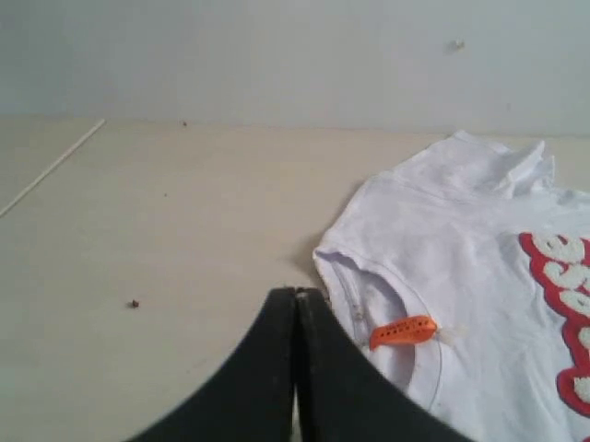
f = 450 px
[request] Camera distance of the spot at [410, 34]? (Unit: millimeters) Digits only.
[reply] 604
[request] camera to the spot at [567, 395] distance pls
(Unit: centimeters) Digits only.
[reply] 30.5
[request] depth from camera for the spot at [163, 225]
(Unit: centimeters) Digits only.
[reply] 47.8
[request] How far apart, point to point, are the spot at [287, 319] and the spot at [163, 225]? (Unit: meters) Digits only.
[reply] 0.404
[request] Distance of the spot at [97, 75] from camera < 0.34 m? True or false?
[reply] False.
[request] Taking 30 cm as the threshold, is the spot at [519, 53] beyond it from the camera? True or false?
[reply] True.
